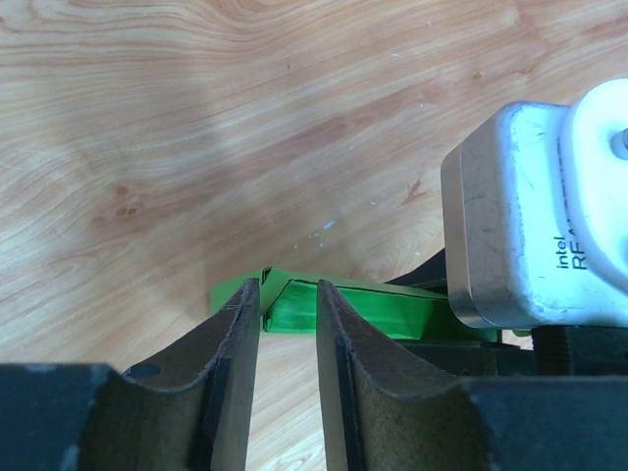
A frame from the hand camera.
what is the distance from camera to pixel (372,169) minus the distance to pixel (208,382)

Approximately 8.9in.

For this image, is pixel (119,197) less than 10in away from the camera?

yes

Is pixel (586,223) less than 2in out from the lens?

no

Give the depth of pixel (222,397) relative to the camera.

The depth is 2.6in.

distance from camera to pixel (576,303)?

Depth: 2.9in.

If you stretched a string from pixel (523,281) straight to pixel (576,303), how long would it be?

Approximately 0.4in.

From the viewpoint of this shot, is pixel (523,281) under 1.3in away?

no

